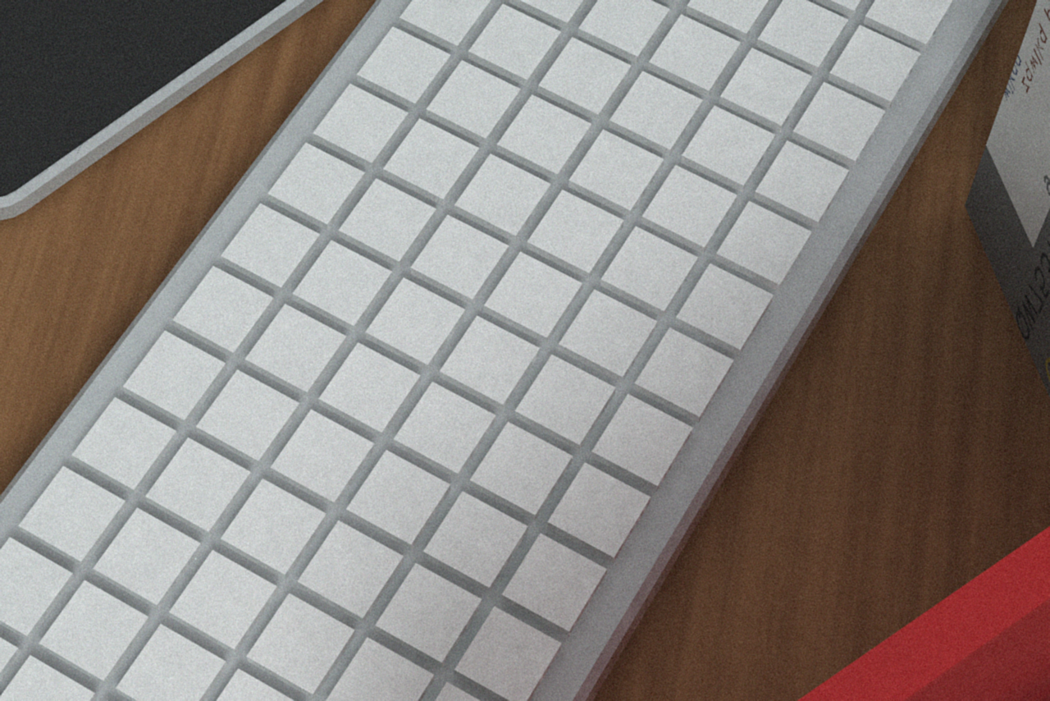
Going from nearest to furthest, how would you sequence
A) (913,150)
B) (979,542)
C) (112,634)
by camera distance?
(112,634) → (979,542) → (913,150)

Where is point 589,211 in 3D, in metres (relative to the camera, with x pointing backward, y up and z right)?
(-0.511, 0.031, 0.015)

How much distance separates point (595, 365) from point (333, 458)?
6.1cm

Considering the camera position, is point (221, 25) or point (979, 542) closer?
point (979, 542)

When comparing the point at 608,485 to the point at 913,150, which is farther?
the point at 913,150

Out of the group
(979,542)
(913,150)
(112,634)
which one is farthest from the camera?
(913,150)

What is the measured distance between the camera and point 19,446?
19.69 inches

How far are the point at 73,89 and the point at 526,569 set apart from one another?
0.165 meters

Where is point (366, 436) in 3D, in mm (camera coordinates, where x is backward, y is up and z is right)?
(-487, -18, -34)

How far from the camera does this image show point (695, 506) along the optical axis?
0.482m

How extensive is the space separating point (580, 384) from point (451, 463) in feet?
0.110

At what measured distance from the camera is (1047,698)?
0.444m

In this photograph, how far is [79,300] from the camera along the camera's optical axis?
0.518m

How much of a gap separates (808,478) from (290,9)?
6.72 inches

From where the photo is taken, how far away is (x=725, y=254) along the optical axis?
506 mm

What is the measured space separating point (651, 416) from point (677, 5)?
112mm

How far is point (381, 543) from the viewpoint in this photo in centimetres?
47.2

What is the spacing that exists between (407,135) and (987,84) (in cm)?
14.3

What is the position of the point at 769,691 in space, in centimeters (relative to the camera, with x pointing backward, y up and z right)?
(-47.6, -7.2, 5.2)

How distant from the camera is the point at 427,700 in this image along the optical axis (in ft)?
1.507

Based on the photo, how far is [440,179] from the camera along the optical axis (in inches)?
20.26

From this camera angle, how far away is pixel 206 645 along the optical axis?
464 millimetres

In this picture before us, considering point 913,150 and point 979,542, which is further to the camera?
point 913,150
